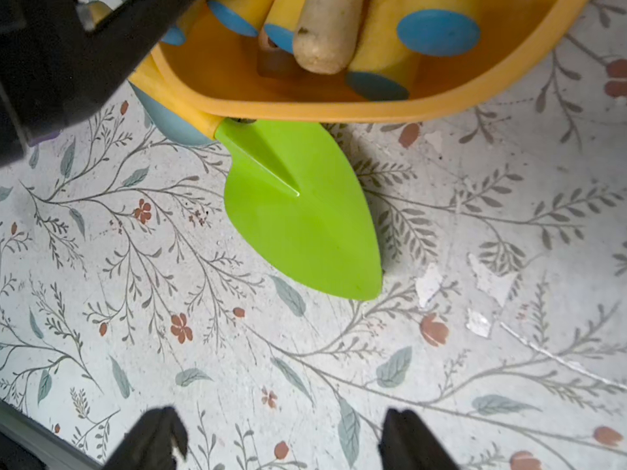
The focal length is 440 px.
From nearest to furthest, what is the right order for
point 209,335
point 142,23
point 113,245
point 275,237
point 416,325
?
point 142,23
point 416,325
point 275,237
point 209,335
point 113,245

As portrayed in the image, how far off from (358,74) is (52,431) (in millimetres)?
367

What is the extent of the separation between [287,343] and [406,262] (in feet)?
0.260

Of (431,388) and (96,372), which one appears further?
(96,372)

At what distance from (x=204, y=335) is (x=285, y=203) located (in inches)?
3.83

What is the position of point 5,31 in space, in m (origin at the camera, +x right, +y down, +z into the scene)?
(-0.066, -0.041, 0.086)

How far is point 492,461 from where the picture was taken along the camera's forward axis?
0.199 metres

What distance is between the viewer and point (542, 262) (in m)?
0.180

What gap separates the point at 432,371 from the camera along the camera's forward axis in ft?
0.676

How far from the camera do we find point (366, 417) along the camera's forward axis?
0.225 metres

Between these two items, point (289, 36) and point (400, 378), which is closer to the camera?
point (289, 36)

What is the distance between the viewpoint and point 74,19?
0.100 metres

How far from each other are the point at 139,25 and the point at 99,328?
25.6cm

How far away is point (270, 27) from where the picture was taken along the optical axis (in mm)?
172

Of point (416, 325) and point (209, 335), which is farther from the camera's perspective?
point (209, 335)

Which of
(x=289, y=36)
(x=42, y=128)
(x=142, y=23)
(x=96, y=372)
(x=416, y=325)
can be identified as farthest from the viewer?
(x=96, y=372)

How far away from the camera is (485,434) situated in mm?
199

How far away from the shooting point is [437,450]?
0.085 m

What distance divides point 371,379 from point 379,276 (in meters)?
0.052

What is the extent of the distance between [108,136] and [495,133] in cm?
24.7

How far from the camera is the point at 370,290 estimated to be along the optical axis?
0.669ft

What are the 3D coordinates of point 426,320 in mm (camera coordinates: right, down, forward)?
(49, 34, 204)

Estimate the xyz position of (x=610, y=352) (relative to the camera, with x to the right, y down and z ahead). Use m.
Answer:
(0.107, 0.038, 0.174)
